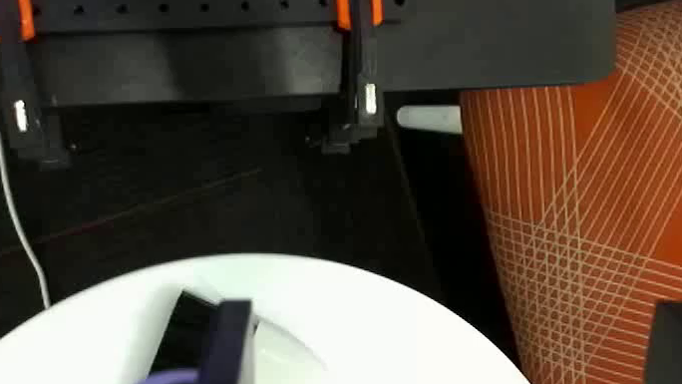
For the orange-red sofa located at (564, 154) versus the round white worktop located at (36, 363), closer to the camera is the round white worktop.
The estimated depth of the black bench located at (504, 13) from the camera is 505 mm.
For the surface at (19, 13) versus the surface at (199, 320), closer to the camera is the surface at (19, 13).
